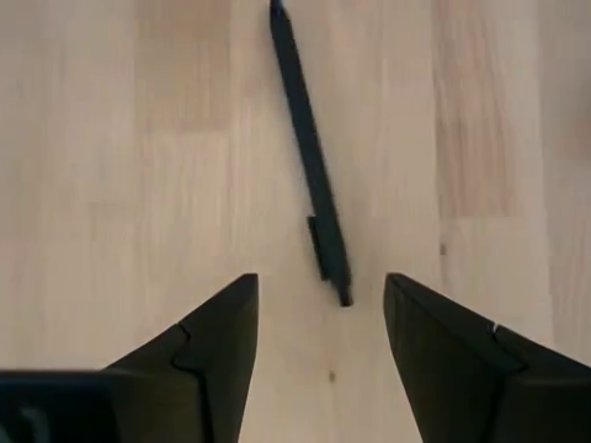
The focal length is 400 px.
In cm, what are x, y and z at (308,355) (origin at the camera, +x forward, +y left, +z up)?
(17.7, -0.5, -5.9)

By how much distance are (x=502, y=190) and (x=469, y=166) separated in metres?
0.018

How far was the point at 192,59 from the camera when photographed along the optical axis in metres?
0.188

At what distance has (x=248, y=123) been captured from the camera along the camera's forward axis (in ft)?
0.607

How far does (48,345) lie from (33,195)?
0.071 m

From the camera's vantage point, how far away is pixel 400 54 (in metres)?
0.187

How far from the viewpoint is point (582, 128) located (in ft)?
0.601

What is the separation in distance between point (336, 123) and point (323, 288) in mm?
75

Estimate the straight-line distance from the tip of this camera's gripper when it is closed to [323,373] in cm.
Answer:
8.1

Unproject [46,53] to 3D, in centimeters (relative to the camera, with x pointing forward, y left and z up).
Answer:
(18.9, 12.3, 8.3)

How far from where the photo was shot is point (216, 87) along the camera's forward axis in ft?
0.612

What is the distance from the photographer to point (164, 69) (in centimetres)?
18.7

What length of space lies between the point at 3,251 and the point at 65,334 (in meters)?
0.050

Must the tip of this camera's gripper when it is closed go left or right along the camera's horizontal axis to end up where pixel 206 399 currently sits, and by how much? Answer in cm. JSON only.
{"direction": "left", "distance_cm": 1.8}

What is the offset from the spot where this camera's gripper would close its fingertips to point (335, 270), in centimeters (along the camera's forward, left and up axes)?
(6.7, -1.3, -0.1)

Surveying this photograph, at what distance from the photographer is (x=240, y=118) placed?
18.5 centimetres

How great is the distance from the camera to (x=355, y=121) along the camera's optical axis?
184 mm

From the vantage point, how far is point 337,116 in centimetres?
18.5

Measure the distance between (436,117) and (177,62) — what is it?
0.405 feet

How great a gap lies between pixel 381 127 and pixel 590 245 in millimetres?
105

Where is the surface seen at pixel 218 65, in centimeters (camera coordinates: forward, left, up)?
(18.7, 3.7, 7.4)

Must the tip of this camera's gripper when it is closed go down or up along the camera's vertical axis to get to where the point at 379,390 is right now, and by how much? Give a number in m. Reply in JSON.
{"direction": "down", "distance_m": 0.054}
